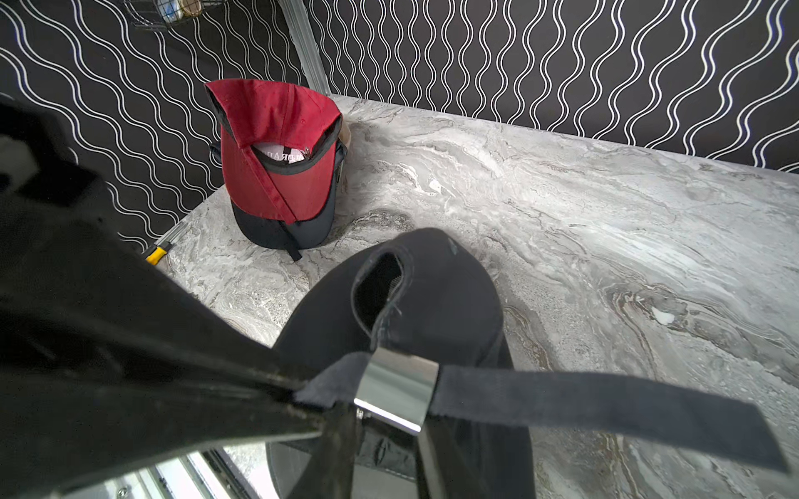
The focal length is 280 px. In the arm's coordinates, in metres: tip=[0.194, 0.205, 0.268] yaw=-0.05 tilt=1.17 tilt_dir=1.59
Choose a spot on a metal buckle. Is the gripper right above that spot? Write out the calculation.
Metal buckle: at (398, 381)
Spot straight below the gripper: (429, 467)
Gap right in the picture ≈ 0.007 m (as if seen from straight overhead; perspective puts the point's pixel left of the landing spot)
Gap up in the picture ≈ -0.001 m
Picture right, in the arm's axes = (cos(yaw), sin(yaw)) = (cos(-0.05), sin(-0.05)) = (0.999, -0.050)
Picture up, in the arm's axes = (-sin(yaw), cos(yaw)) = (0.050, 0.999)
Move = gap right × picture right + gap up × picture up = 0.007 × (0.999, -0.050) + (-0.001) × (0.050, 0.999) = (0.007, -0.001) m
New position = tip + move = (0.194, 0.205) + (0.007, -0.001) = (0.201, 0.204) m
Length of the move = √(0.007² + (-0.001)²) = 0.007 m
Lined up (within 0.02 m)? 0.007 < 0.02, so yes
